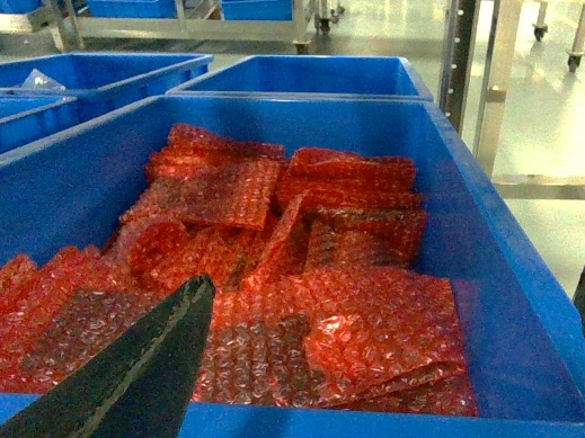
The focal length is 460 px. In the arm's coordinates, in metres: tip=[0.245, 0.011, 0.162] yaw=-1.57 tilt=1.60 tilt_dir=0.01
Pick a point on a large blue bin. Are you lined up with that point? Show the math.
Large blue bin: pixel (561, 393)
Going straight down, the gripper lands at: (381, 434)
Error right in the image ≈ 0.060 m
Error up in the image ≈ 0.023 m
Image right, in the arm's axes = (cos(yaw), sin(yaw)) = (cos(-1.57), sin(-1.57)) = (0.001, -1.000)
Image up, in the arm's axes = (-sin(yaw), cos(yaw)) = (1.000, 0.001)
Move = error right × image right + error up × image up = 0.060 × (0.001, -1.000) + 0.023 × (1.000, 0.001) = (0.023, -0.060) m
Target = tip + move = (0.245, 0.011) + (0.023, -0.060) = (0.268, -0.049) m
Distance to move = √(0.023² + (-0.060)²) = 0.064 m
Lined up (within 0.02 m)? 0.064 ≥ 0.02, so no
